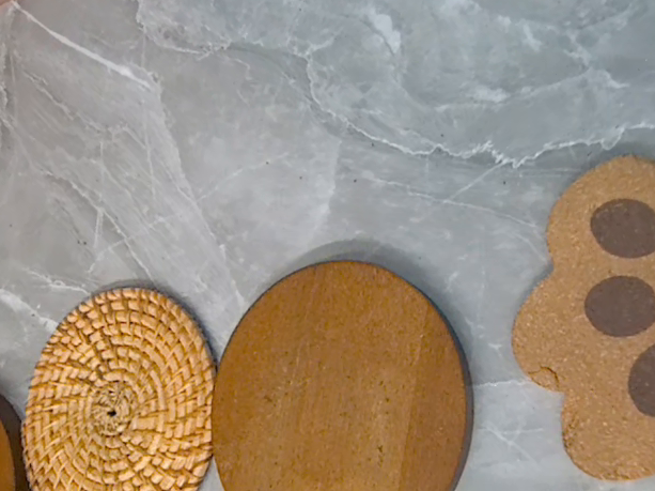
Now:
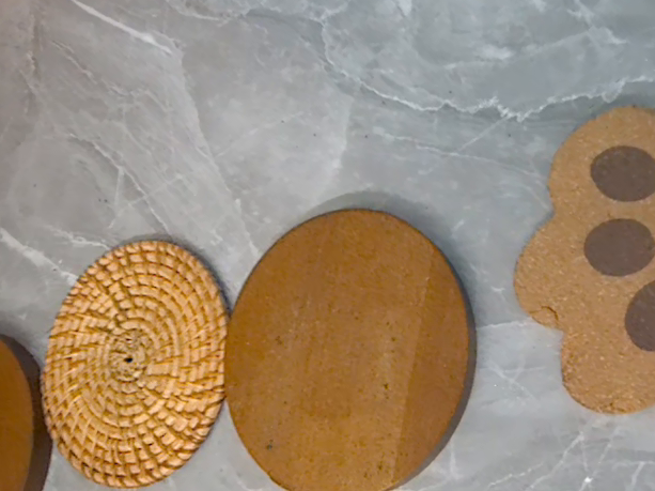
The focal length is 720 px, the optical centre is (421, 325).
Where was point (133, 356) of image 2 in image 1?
[116, 410]
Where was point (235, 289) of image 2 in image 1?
[222, 340]
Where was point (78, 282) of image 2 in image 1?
[58, 330]
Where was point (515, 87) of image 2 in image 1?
[510, 131]
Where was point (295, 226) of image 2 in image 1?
[283, 276]
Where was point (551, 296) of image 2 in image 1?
[551, 357]
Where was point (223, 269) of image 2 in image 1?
[209, 318]
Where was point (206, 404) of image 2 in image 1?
[194, 462]
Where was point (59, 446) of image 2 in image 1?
out of view
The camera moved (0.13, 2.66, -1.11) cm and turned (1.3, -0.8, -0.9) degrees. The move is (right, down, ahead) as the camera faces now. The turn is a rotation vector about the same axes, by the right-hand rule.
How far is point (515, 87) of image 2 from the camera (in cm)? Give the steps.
In image 1: (510, 131)
Lens distortion: small, but non-square pixels can throw off triangulation
Depth ≈ 29.2 cm
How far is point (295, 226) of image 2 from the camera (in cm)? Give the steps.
In image 1: (283, 276)
Lens distortion: small, but non-square pixels can throw off triangulation
Depth ≈ 32.0 cm
